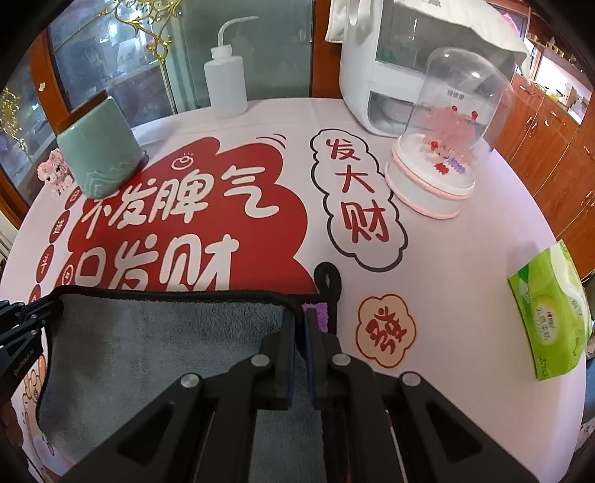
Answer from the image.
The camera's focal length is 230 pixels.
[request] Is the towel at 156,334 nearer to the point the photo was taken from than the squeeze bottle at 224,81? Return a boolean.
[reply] True
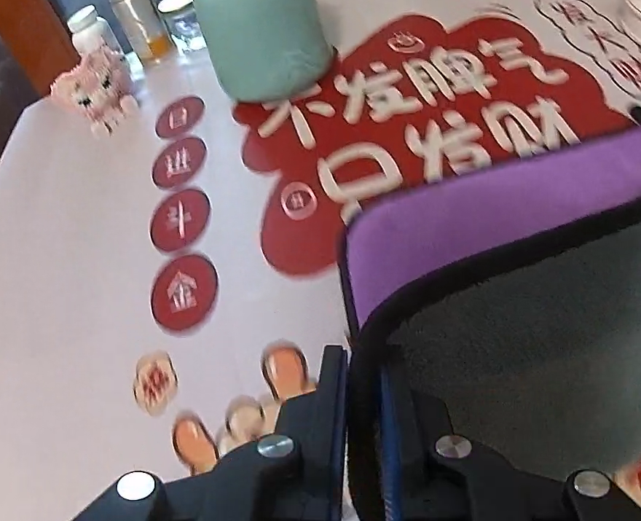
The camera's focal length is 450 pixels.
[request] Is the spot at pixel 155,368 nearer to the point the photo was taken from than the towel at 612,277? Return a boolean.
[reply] False
